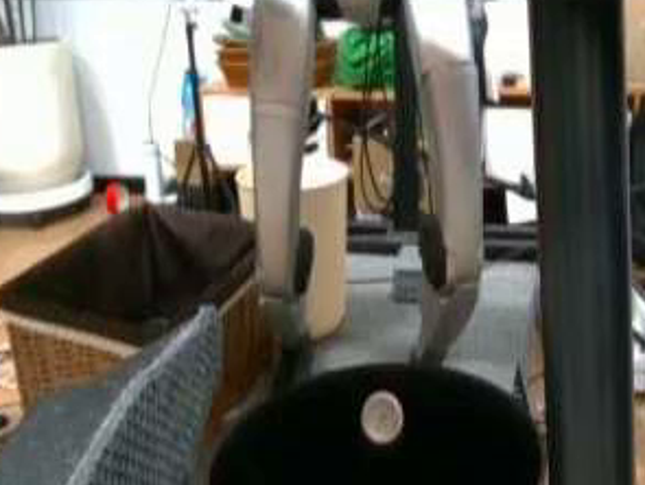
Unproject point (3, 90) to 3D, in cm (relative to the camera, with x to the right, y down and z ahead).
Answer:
(-108.7, -38.7, 273.5)

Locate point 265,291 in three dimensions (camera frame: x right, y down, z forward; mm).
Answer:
(-88, 62, 1203)

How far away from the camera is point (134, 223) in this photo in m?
1.536

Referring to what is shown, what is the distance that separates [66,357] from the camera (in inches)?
48.48

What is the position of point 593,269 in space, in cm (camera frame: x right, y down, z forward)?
(12.9, 0.9, 32.2)

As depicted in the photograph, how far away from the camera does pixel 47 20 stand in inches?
123.08

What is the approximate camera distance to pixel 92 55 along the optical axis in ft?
10.167

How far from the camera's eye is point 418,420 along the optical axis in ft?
1.827

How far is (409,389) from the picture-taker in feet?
1.843

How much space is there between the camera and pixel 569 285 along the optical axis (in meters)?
0.326

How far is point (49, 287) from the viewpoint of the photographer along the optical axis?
51.87 inches

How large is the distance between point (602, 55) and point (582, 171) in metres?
0.039

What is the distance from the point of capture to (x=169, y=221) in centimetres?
154.2
